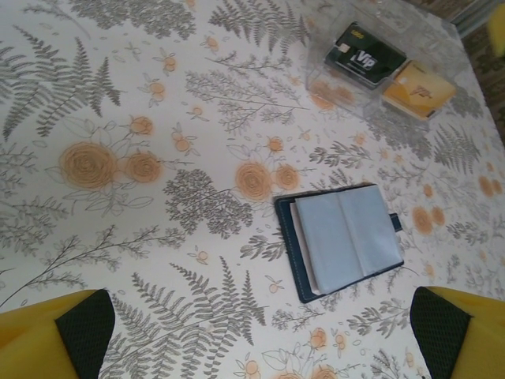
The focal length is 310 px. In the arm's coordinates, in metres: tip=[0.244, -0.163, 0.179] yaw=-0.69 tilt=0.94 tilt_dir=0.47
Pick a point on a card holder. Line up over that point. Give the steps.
Card holder: at (282, 203)
Spot straight below the gripper: (153, 309)
Offset right in the image ≈ 0.114 m
Offset up in the image ≈ 0.099 m
Image right, in the arm's axes = (cos(yaw), sin(yaw)) = (cos(-0.69), sin(-0.69)) = (0.771, -0.637)
Image up, in the arm's axes = (-sin(yaw), cos(yaw)) = (0.637, 0.771)
Move = offset right × image right + offset up × image up = 0.114 × (0.771, -0.637) + 0.099 × (0.637, 0.771) = (0.151, 0.004) m
Target = tip + move = (0.244, -0.163) + (0.151, 0.004) = (0.395, -0.159) m
Distance to move = √(0.151² + 0.004²) = 0.151 m
Lined up before moving (within 0.02 m)? 0.151 ≥ 0.02, so no
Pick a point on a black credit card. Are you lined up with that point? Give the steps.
Black credit card: at (360, 55)
Spot straight below the gripper: (153, 309)
Offset right in the image ≈ 0.203 m
Offset up in the image ≈ 0.290 m
Image right, in the arm's axes = (cos(yaw), sin(yaw)) = (cos(-0.69), sin(-0.69)) = (0.771, -0.637)
Image up, in the arm's axes = (-sin(yaw), cos(yaw)) = (0.637, 0.771)
Move = offset right × image right + offset up × image up = 0.203 × (0.771, -0.637) + 0.290 × (0.637, 0.771) = (0.341, 0.094) m
Target = tip + move = (0.244, -0.163) + (0.341, 0.094) = (0.585, -0.069) m
Distance to move = √(0.341² + 0.094²) = 0.354 m
Lined up (within 0.02 m)? 0.354 ≥ 0.02, so no
